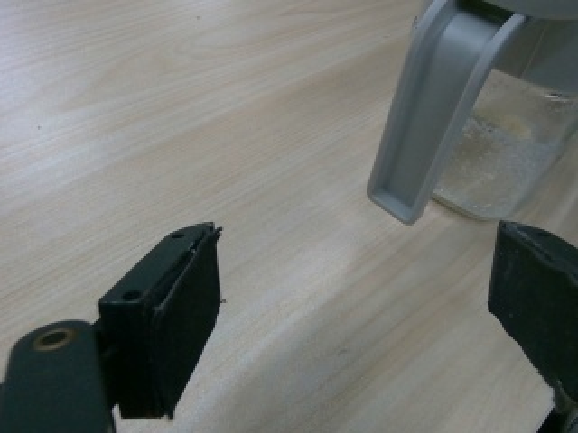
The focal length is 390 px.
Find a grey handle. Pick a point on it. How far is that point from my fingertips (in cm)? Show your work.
Where the fingertips would meet: pixel (358, 242), depth ~ 11.4 cm
Grey handle: pixel (461, 38), depth ~ 10.4 cm
Forward = object depth - fingertip depth = 10.4 - 11.4 = -1.0 cm
Right of the fingertips ~ 2.7 cm
Down from the fingertips ~ -5.5 cm
Straight-line distance = sqrt(forward**2 + right**2 + down**2) = sqrt((-1.0)**2 + 2.7**2 + (-5.5)**2) = 6.2 cm
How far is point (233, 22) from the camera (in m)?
0.261
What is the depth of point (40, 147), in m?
0.178
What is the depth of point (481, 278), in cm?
15.6
